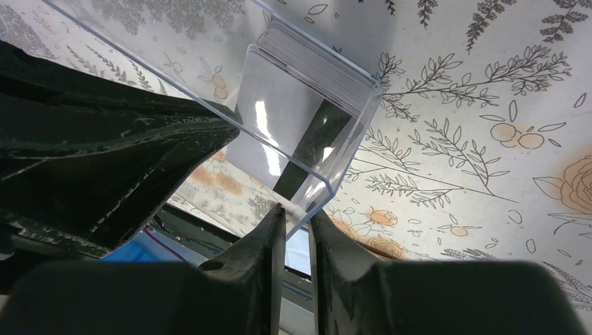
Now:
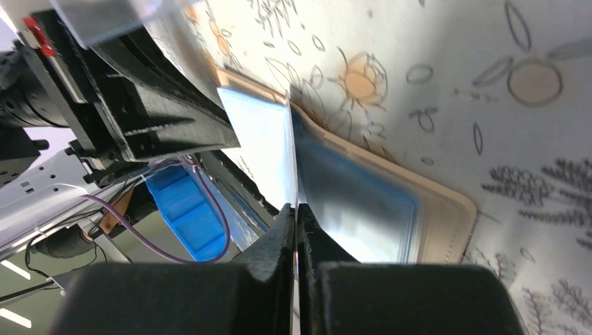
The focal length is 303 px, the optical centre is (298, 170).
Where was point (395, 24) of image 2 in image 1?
[404, 207]
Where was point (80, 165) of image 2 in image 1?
hidden
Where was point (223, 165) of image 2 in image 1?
[204, 230]
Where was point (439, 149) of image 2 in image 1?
[421, 241]
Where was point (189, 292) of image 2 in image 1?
on the gripper
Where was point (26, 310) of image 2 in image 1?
out of view
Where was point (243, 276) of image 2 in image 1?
on the gripper
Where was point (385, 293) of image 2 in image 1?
on the gripper
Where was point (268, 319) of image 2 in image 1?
on the gripper
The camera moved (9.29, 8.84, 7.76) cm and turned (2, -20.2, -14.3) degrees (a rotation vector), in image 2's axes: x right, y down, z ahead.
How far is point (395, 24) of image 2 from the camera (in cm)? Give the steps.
Same point in image 1: (404, 207)
Lens distortion: small
Corrected for the turn = (404, 207) rotated by (-2, 20.2, 14.3) degrees = (529, 273)
Shift in y = 273 − 24 = 249 px
Pixels from centre = 273 − 170 = 103 px
Depth = (focal length × move down − pixels from centre × move ahead) ÷ shift = (303 × 8.84 − 103 × 7.76) ÷ 249 = (2678.52 − 799.28) ÷ 249 = 1879.24 ÷ 249 = 7.5 cm
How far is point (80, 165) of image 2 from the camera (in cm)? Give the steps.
Same point in image 1: hidden, so can't triangulate
Estimated depth ≈ 43.1 cm
